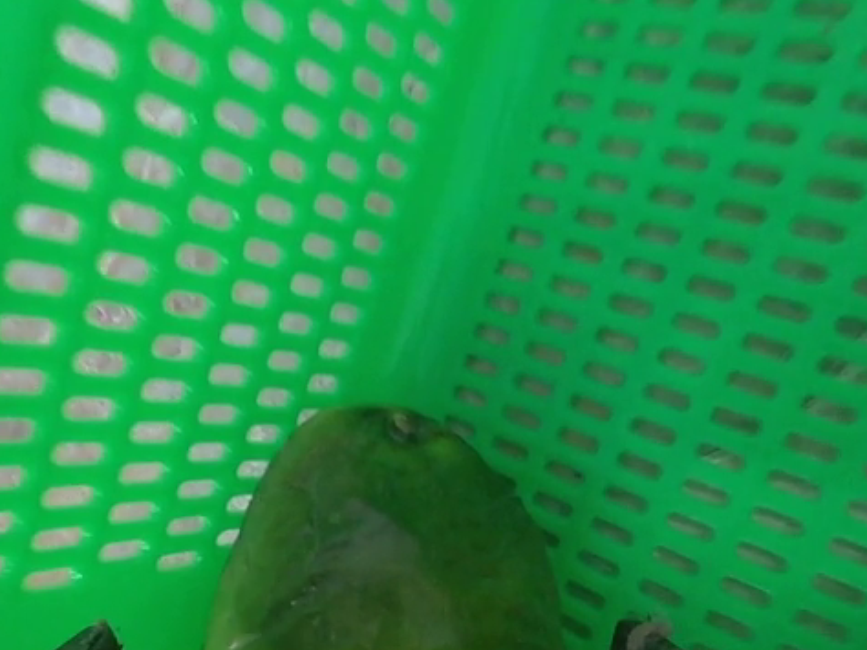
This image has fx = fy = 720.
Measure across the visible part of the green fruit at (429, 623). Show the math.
True size ~ 5.6 cm
Opposite edges: (211, 623), (558, 623)
Size in the image = 558 - 211 = 347 px
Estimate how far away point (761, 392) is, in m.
0.12
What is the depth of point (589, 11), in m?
0.13
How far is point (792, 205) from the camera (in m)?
0.12
